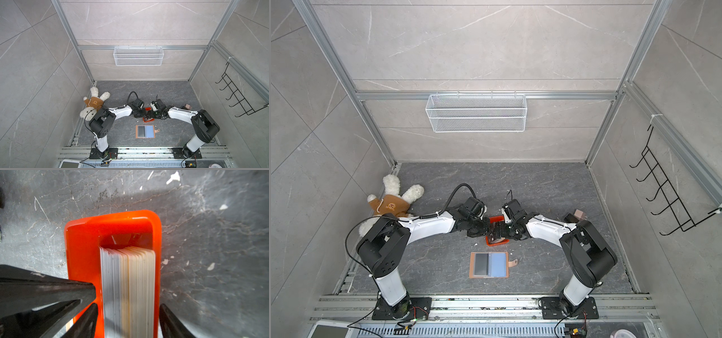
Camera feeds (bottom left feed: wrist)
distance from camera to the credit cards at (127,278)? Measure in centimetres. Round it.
Roughly 7 cm.

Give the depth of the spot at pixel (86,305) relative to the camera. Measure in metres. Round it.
Roughly 0.10 m.

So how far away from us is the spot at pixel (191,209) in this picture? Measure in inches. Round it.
Roughly 3 in.

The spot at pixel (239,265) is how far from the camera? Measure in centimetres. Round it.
Roughly 7 cm.

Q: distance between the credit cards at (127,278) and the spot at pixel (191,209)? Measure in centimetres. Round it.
Roughly 8 cm.

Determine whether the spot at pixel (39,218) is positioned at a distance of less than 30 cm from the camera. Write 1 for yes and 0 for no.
1

